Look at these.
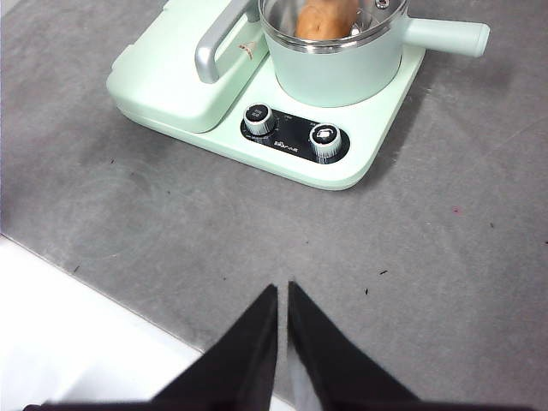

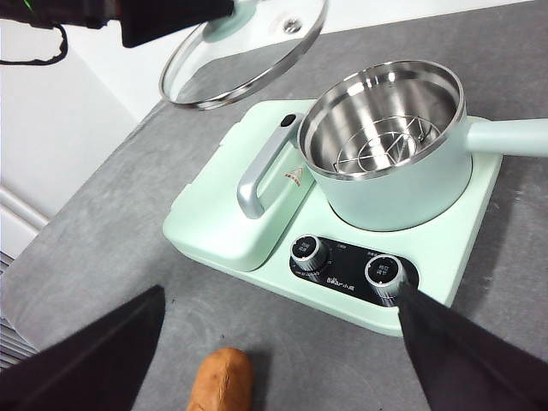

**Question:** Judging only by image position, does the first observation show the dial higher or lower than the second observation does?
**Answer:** Higher.

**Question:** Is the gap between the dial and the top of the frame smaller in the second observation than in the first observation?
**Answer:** No.

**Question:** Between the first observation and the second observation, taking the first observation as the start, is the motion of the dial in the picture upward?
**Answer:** No.

